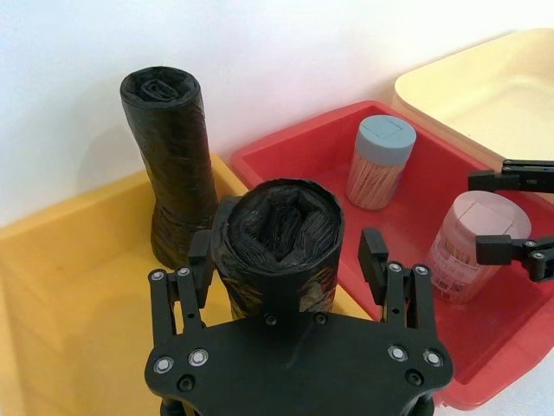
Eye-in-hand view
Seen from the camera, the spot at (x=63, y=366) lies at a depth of 8.9 in.
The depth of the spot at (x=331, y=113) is 13.9 in.
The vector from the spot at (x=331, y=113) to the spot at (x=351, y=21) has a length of 3.4 in.
